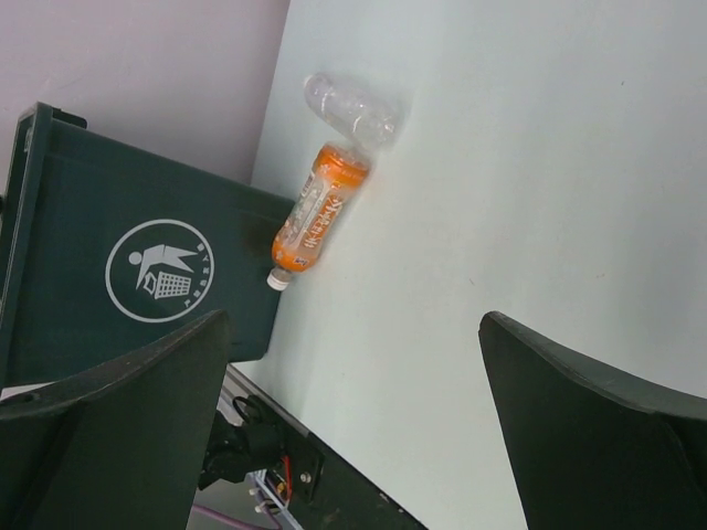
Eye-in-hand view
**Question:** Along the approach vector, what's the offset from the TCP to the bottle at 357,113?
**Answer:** About 14.5 in

